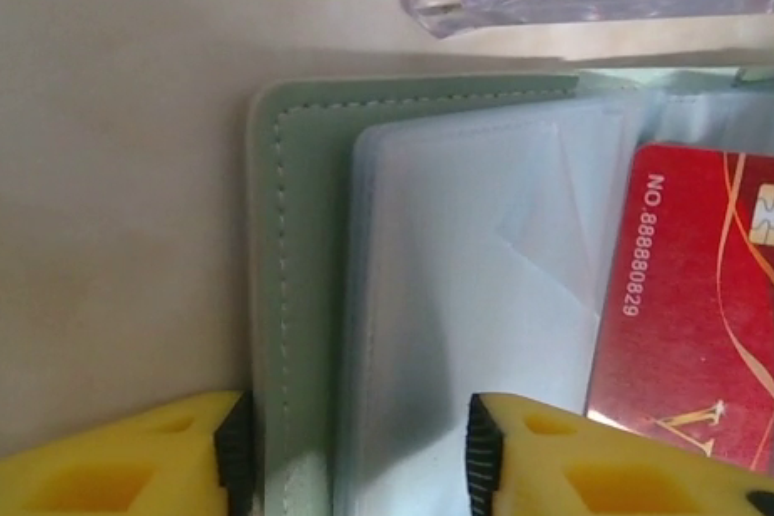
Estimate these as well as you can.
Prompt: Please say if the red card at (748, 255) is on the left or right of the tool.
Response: Right

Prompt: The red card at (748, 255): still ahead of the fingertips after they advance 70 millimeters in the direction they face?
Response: No

